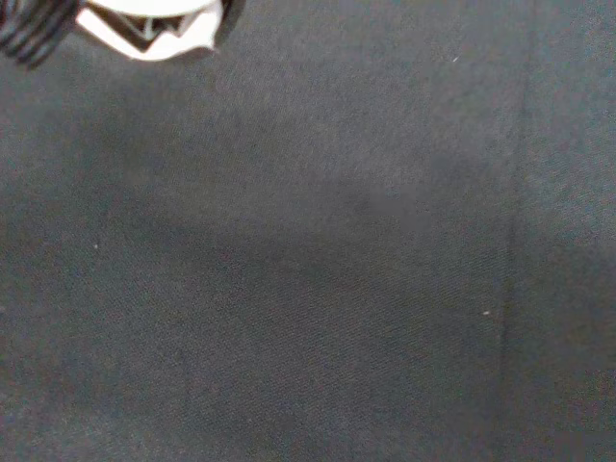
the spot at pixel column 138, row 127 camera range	0.195 metres
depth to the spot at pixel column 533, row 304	0.183 metres
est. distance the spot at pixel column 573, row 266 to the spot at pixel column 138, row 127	0.148 metres
